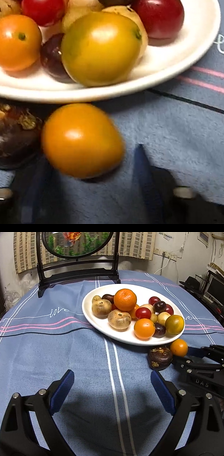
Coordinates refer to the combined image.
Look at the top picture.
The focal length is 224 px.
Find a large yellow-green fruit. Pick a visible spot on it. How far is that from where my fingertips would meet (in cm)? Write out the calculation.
Where the fingertips would meet: pixel (95, 156), depth ≈ 12.9 cm
Large yellow-green fruit: pixel (101, 48), depth ≈ 9.7 cm
Ahead = object depth − fingertip depth = 9.7 − 12.9 = -3.2 cm
Right of the fingertips ≈ 0.2 cm
Down from the fingertips ≈ -5.7 cm
Straight-line distance = √(ahead² + right² + down²) = √((-3.2)² + 0.2² + (-5.7)²) = 6.5 cm
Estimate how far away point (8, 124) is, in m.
0.111
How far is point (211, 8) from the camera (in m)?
0.157
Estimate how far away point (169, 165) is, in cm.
11.7
